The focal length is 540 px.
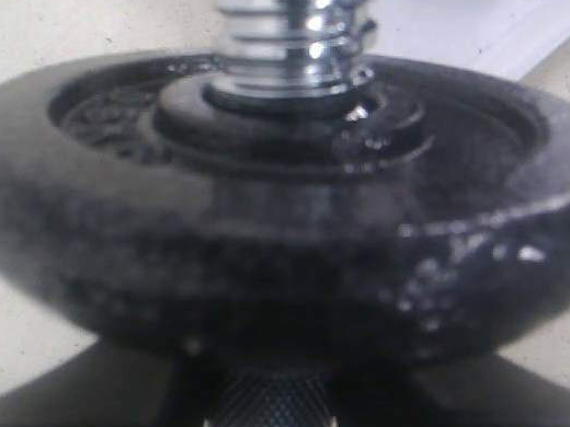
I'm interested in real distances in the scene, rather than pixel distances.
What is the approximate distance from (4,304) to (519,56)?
269mm

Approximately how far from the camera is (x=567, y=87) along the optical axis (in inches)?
9.61

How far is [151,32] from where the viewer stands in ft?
0.918

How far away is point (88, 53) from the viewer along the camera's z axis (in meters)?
0.282

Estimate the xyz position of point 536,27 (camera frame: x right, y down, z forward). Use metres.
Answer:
(0.118, -0.087, 0.253)

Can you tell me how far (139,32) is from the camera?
28.1cm

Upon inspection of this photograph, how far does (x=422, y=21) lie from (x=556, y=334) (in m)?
0.149

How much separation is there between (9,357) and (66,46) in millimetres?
160

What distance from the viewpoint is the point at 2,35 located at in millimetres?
291

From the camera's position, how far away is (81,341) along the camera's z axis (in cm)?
25.2

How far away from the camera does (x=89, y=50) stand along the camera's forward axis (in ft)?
0.927

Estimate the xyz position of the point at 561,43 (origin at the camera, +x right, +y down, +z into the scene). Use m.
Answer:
(0.127, -0.079, 0.249)

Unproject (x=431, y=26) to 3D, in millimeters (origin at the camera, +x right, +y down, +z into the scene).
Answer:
(69, -89, 253)

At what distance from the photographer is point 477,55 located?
253 millimetres

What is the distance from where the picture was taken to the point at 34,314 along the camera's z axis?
25.7 cm
